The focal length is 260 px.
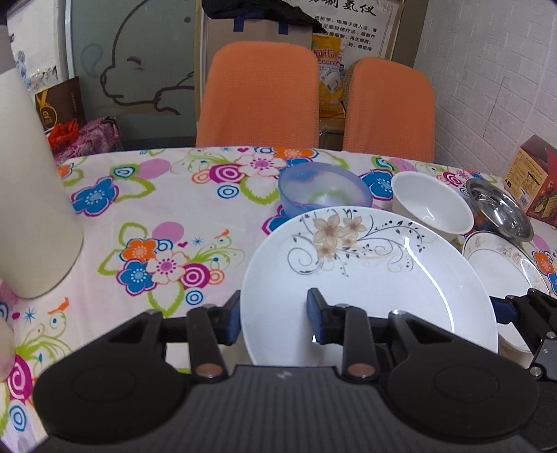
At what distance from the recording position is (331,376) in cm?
5.8

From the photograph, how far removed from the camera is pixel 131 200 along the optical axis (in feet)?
0.932

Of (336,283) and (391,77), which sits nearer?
(336,283)

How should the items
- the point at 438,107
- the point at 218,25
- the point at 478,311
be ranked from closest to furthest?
the point at 478,311 < the point at 218,25 < the point at 438,107

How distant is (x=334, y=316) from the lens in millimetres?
111

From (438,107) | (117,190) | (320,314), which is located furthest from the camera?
(438,107)

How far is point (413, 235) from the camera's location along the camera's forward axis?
19.4cm

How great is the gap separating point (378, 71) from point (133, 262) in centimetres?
88.0

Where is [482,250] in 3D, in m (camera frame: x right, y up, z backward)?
(0.256, -0.024, -0.271)

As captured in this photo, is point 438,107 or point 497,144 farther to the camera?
point 438,107

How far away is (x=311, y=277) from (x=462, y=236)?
10.43 inches

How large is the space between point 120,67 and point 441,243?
4.971 ft

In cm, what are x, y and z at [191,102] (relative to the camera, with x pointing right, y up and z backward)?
(-50.4, 67.9, -117.3)

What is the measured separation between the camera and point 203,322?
89 millimetres

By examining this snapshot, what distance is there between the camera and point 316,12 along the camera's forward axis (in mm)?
866

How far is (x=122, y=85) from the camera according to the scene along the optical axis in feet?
3.303

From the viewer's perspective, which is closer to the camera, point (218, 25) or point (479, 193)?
point (479, 193)

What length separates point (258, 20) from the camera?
749 millimetres

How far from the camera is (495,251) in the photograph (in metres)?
0.271

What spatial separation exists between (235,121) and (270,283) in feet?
2.327

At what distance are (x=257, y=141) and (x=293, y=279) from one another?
2.268 ft

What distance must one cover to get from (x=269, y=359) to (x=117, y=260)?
0.192 metres

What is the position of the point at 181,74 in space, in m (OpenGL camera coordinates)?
(-0.540, 0.793, -1.055)
